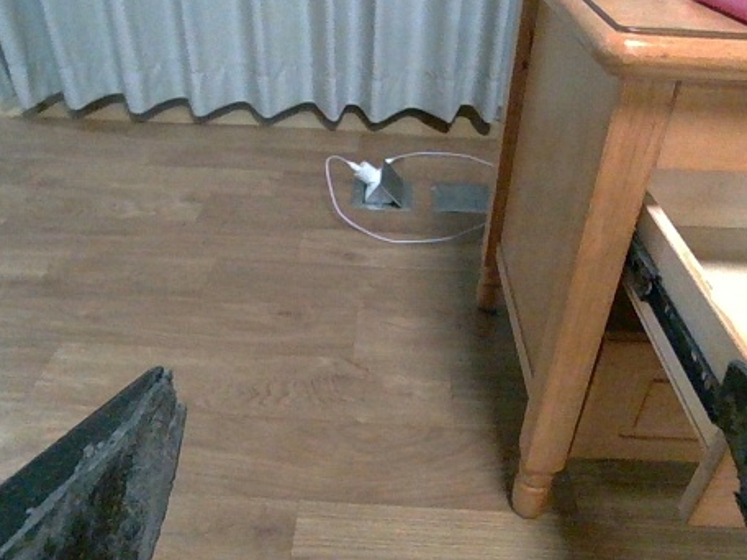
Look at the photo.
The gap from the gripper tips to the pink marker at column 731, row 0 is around 43 cm.
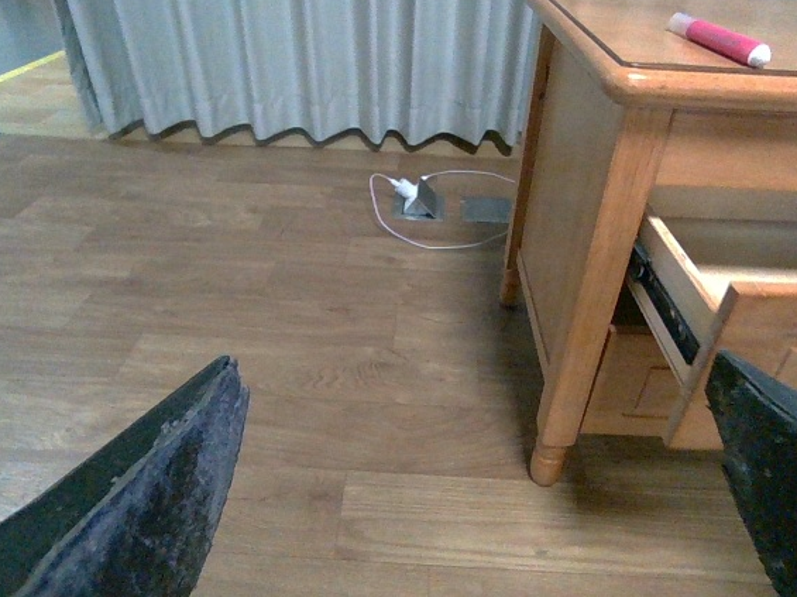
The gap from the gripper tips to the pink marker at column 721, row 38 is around 43 cm.
